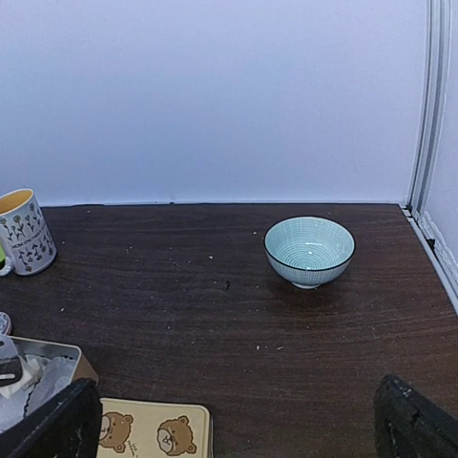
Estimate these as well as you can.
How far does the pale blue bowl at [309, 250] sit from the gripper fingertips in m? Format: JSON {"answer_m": 0.345}
